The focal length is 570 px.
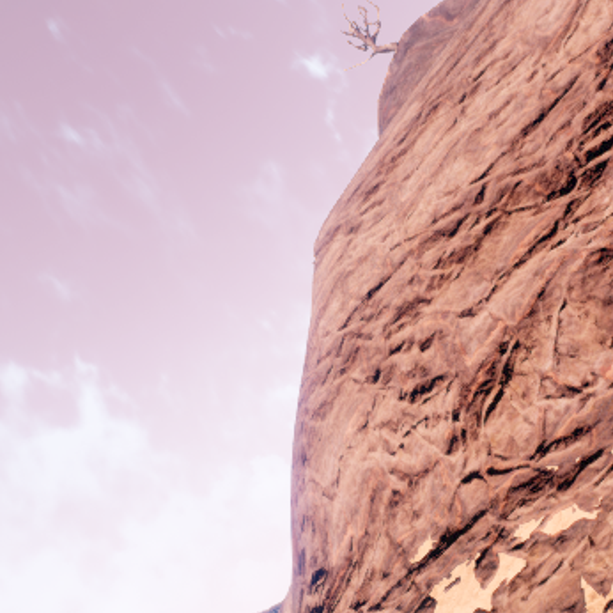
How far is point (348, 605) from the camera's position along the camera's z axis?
5.57 metres

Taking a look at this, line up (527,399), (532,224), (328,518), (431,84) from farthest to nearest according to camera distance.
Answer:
1. (431,84)
2. (328,518)
3. (532,224)
4. (527,399)

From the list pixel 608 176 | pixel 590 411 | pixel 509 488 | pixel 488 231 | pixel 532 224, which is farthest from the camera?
pixel 488 231

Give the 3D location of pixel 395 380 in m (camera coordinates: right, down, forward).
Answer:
(1.07, 0.87, 6.47)

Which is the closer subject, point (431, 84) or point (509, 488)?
point (509, 488)

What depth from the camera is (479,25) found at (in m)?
10.9

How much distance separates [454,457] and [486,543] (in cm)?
127

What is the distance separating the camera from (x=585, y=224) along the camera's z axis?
188 inches

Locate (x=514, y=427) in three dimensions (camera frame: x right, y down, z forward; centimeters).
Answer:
(168, 98, 435)

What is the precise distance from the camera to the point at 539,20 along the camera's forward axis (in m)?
8.36

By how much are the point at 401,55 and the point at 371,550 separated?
24.4 m

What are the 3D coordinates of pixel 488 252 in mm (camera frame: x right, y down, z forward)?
(2023, -577, 6163)

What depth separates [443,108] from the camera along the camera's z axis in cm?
1016

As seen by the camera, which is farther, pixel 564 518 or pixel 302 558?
pixel 302 558

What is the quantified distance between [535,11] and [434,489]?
24.4 feet

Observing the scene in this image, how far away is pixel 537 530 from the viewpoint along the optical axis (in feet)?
10.6

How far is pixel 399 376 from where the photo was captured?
6430mm

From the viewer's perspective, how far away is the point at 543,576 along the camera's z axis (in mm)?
2830

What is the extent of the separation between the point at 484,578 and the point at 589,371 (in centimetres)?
162

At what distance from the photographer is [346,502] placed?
6.62 m

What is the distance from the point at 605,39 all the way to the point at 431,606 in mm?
6243

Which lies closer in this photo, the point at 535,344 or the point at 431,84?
the point at 535,344

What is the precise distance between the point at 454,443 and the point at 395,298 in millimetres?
2976
